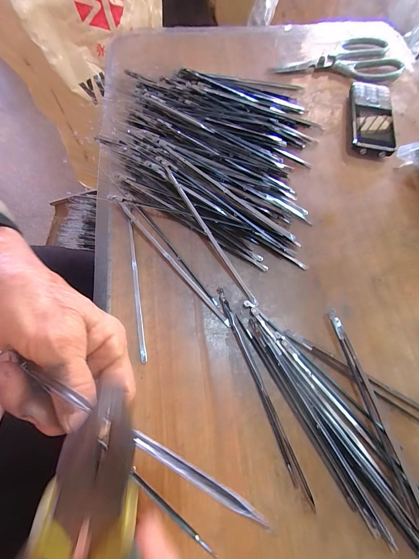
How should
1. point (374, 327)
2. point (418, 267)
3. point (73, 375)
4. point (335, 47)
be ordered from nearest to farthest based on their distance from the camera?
point (73, 375), point (374, 327), point (418, 267), point (335, 47)

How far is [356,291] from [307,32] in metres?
0.431

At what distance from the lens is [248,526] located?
0.190m

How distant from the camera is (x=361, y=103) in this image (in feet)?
1.126

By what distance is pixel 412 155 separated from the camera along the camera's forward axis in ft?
0.977

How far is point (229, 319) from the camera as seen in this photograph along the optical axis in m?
0.245

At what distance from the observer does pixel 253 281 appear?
0.866 ft

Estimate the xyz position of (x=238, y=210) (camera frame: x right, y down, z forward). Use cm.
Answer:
(3.1, -7.3, 27.8)

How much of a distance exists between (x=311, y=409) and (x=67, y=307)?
201mm

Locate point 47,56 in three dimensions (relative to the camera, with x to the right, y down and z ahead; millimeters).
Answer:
(-329, -454, 530)

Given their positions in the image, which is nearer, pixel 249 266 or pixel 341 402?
pixel 341 402

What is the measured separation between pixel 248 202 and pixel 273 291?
101 mm

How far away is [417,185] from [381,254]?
0.398ft

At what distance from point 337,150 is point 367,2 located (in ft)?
1.779

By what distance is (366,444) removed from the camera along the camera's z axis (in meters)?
0.212

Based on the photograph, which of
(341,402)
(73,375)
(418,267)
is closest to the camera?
(73,375)

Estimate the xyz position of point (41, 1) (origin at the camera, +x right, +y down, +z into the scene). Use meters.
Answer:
(-0.305, -0.504, 0.473)

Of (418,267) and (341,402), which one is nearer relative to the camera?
(341,402)

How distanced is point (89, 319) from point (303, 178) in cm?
28.2

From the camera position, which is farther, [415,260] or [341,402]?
[415,260]

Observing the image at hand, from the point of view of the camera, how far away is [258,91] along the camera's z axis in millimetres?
359

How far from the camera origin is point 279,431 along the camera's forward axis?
0.701ft

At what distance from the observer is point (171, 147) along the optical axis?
28.9 centimetres
